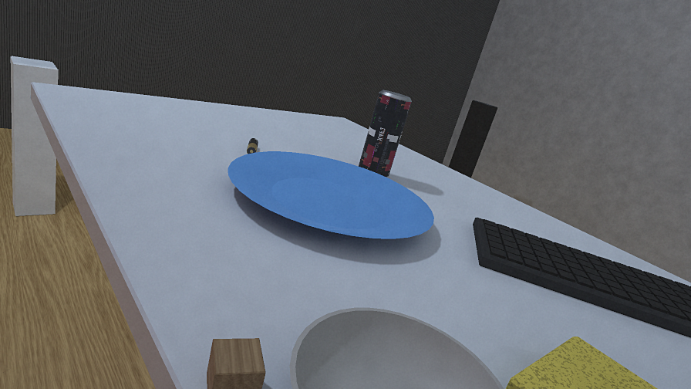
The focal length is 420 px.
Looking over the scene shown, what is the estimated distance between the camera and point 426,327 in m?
0.276

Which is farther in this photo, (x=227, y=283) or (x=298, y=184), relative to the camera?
(x=298, y=184)

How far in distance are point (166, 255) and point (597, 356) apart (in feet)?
1.097

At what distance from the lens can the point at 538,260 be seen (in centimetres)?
47.7

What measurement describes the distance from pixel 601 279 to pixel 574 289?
54 millimetres

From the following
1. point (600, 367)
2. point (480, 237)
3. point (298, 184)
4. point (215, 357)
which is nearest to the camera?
point (215, 357)

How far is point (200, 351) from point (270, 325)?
51mm

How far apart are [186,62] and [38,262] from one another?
5.321 ft

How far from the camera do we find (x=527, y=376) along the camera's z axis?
10.38 inches

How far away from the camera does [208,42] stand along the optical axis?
103.00 inches

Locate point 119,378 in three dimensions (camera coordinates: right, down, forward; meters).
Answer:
(-0.565, 0.460, 1.040)

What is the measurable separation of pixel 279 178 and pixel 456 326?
297mm

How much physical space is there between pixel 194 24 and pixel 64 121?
89.31 inches

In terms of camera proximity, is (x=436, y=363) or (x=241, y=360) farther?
(x=436, y=363)

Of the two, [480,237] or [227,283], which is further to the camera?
[480,237]

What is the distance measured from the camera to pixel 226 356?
21.4cm

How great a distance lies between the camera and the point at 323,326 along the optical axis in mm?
254

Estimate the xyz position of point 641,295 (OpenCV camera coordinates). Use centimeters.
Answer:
(32.4, 11.1, 45.7)

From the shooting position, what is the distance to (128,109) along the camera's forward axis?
672 mm

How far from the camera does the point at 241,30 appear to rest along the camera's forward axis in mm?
2681

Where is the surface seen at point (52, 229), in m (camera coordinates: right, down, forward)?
(-1.088, 0.130, 1.544)

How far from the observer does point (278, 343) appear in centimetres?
26.9

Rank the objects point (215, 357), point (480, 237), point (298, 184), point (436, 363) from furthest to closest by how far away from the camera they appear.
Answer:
1. point (298, 184)
2. point (480, 237)
3. point (436, 363)
4. point (215, 357)
